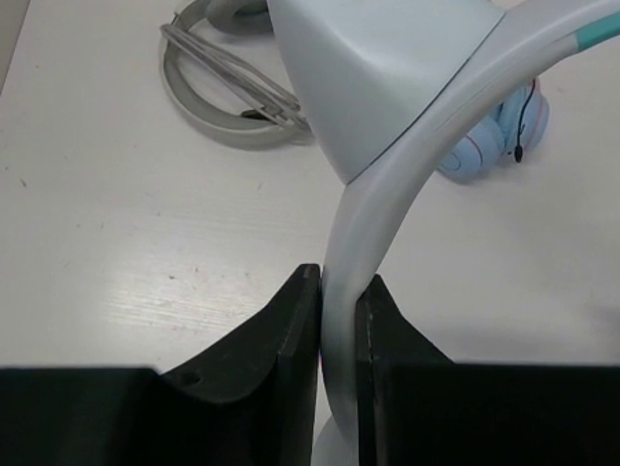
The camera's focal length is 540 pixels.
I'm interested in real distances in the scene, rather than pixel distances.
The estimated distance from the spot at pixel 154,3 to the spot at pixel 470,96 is 24.4 inches.
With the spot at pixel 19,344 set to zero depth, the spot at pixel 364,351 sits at -18.0 inches.
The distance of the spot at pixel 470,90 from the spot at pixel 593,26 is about 1.1 inches.
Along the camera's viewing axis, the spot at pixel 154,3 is 25.1 inches out.
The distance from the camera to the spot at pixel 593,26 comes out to 4.0 inches.
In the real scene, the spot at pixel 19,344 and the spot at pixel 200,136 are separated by 10.7 inches, point to point.
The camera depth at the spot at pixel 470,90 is 4.2 inches.
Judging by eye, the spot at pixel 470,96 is 4.2 inches from the camera.
